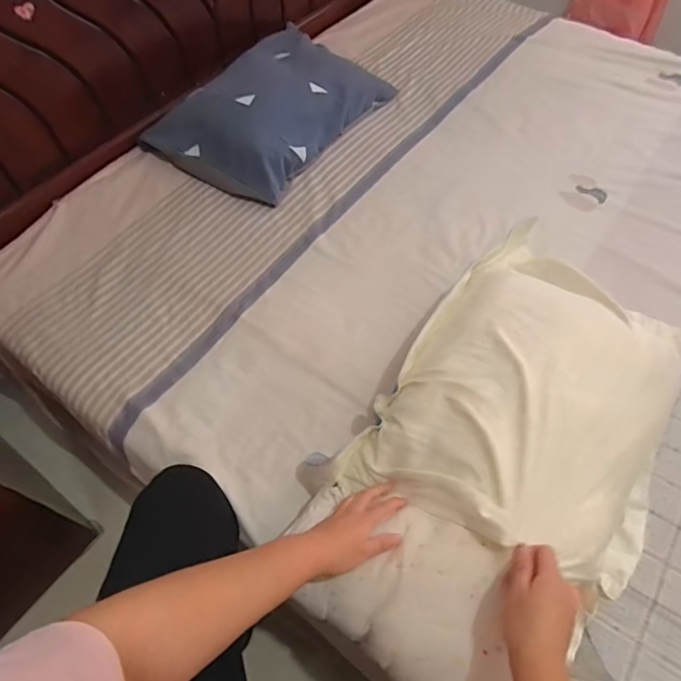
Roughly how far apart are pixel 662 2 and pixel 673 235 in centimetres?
123.5

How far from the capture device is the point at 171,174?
3.618ft

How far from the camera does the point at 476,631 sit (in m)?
0.530

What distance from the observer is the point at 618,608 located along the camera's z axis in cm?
66.5

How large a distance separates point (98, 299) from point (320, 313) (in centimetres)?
44.3

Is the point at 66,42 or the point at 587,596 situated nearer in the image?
the point at 587,596

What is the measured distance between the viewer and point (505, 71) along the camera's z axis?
52.07 inches

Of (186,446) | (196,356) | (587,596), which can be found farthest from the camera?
(196,356)

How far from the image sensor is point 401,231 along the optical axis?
3.316 feet

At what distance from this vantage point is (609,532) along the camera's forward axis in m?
0.600

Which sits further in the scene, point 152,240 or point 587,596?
point 152,240

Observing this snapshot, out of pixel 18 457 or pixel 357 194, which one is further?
pixel 18 457

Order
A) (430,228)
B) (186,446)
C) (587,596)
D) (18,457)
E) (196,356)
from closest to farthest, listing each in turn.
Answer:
(587,596)
(186,446)
(196,356)
(430,228)
(18,457)

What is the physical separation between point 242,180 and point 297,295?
1.066 ft

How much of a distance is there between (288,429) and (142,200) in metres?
0.646

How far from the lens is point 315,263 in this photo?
976 mm

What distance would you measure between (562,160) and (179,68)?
931 millimetres

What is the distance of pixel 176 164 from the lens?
1101mm

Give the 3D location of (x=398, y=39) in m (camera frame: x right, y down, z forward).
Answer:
(0.171, -0.888, 1.417)

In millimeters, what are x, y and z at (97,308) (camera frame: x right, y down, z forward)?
(-476, -62, 941)

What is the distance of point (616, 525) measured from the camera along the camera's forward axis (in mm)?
616

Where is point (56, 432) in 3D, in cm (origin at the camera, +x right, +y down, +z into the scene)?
(-63.3, 20.5, 107.2)

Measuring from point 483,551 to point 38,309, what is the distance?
2.931 feet
